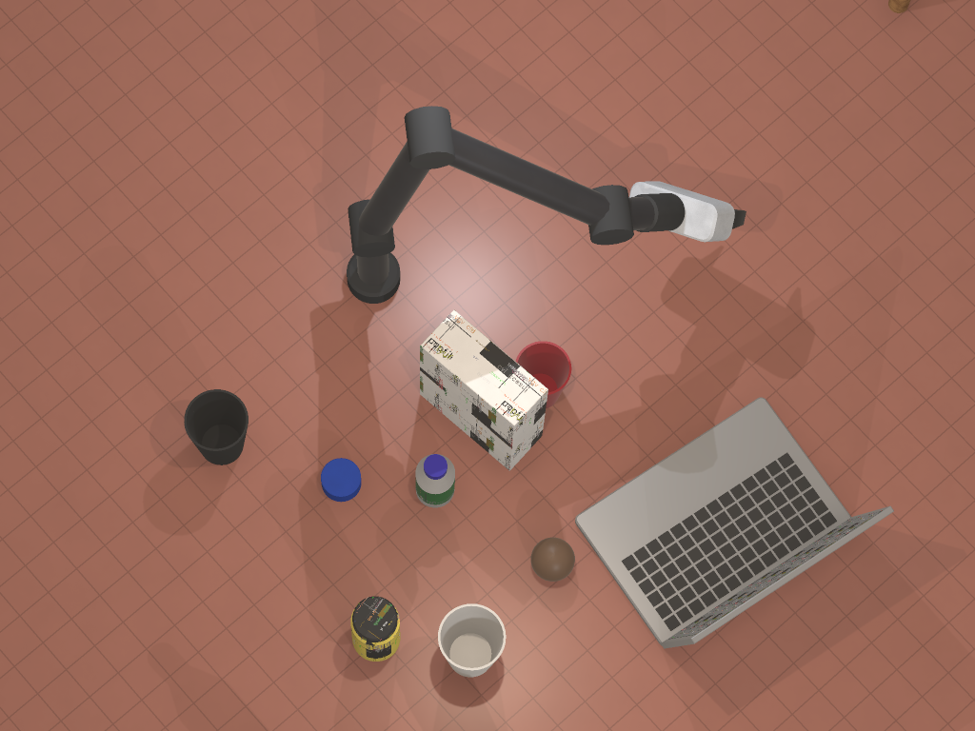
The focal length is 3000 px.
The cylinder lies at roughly 12.7ft from the camera.
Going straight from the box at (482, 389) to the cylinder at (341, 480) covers 0.9ft.
